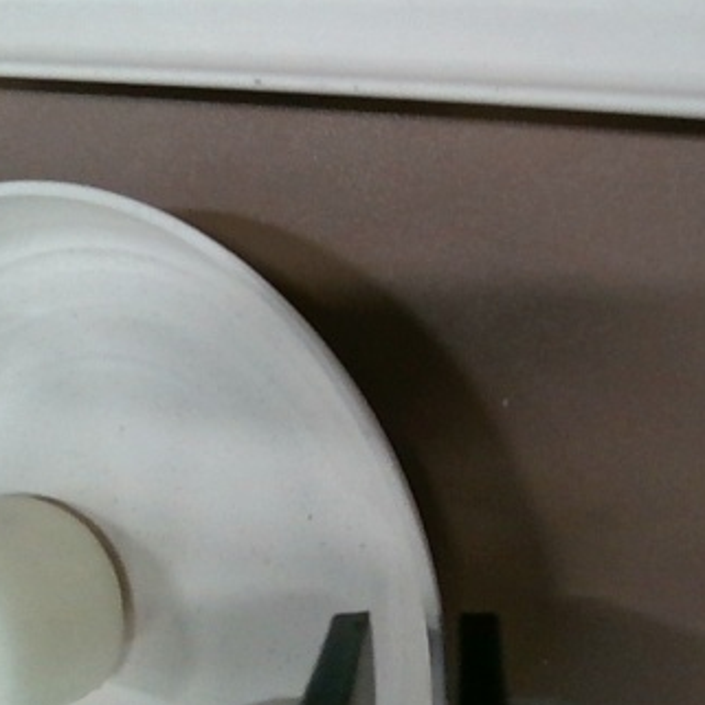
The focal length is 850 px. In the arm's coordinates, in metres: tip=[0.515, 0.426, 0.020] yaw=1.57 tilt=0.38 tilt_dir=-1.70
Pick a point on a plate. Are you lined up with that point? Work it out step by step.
Plate: at (51, 339)
Where the gripper would land: (425, 649)
Error right in the image ≈ -0.100 m
Error up in the image ≈ 0.061 m
Image right, in the arm's axes = (cos(yaw), sin(yaw)) = (cos(1.57), sin(1.57)) = (0.001, 1.000)
Image up, in the arm's axes = (-sin(yaw), cos(yaw)) = (-1.000, 0.001)
Move = error right × image right + error up × image up = -0.100 × (0.001, 1.000) + 0.061 × (-1.000, 0.001) = (-0.061, -0.100) m
New position = tip + move = (0.515, 0.426) + (-0.061, -0.100) = (0.454, 0.326) m
Length of the move = √((-0.061)² + (-0.100)²) = 0.117 m
Lined up (within 0.02 m)? 0.117 ≥ 0.02, so no
